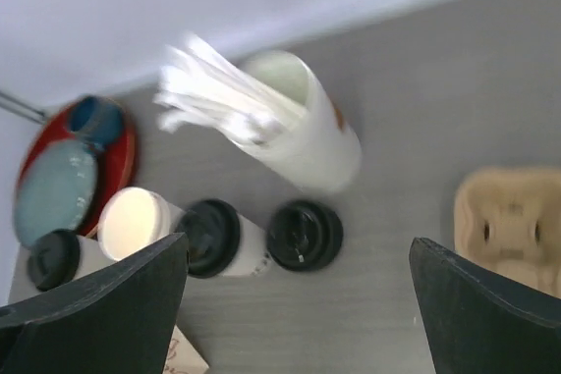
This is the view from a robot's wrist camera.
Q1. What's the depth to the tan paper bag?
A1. About 51.2 cm.

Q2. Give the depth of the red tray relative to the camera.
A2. About 68.0 cm.

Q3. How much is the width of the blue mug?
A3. About 9.6 cm.

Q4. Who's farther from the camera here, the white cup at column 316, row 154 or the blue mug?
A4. The blue mug.

